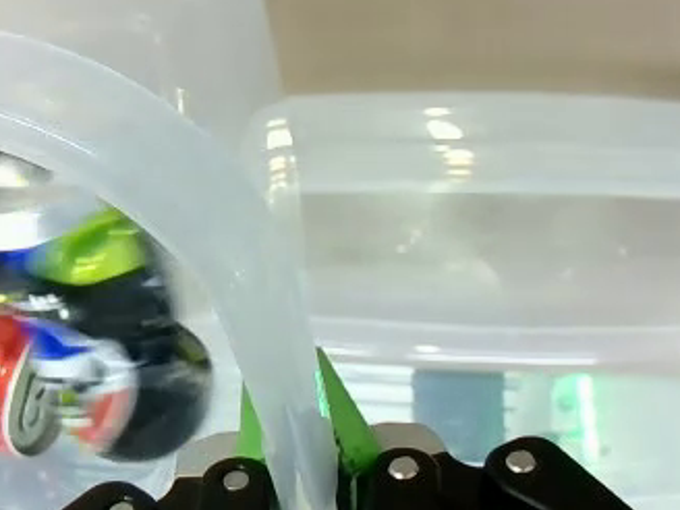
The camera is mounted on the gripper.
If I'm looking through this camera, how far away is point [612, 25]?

29.5 centimetres

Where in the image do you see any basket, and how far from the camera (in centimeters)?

[548, 245], 37.0 centimetres

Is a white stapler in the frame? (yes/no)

no

